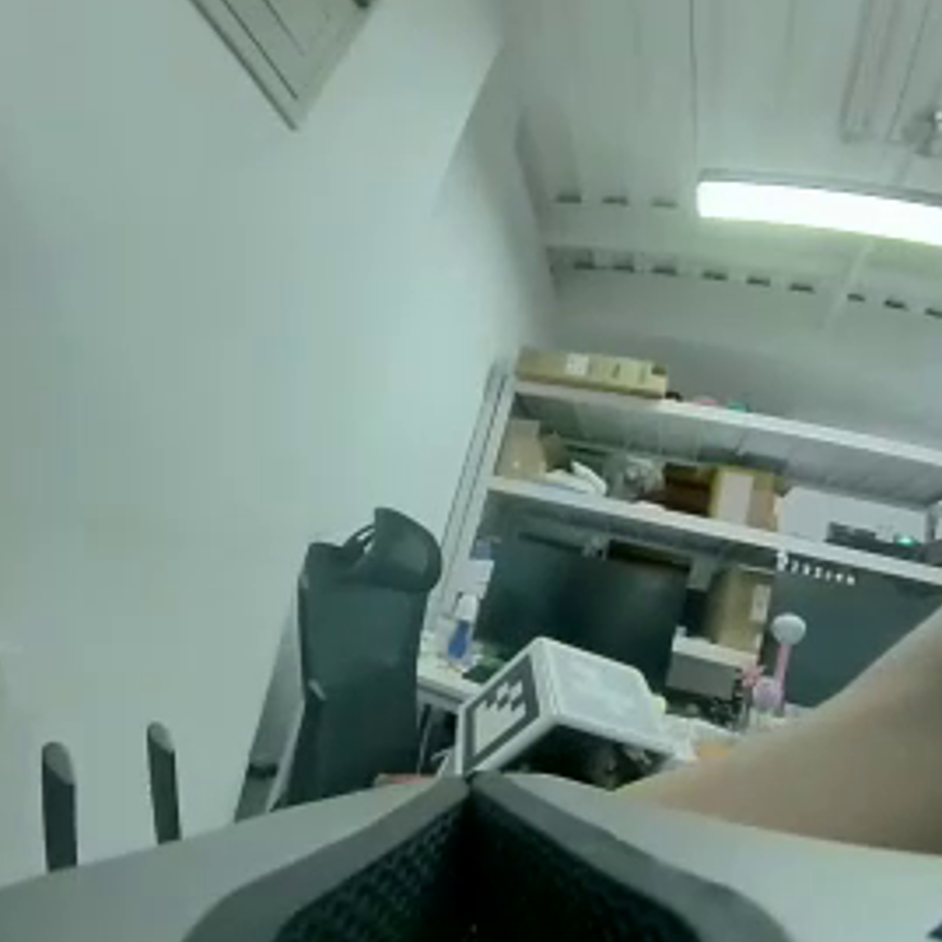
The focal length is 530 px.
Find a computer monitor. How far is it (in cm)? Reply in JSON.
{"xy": [604, 607], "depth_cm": 159.0}
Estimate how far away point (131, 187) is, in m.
0.479
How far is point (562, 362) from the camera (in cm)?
202.8
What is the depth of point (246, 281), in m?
0.675
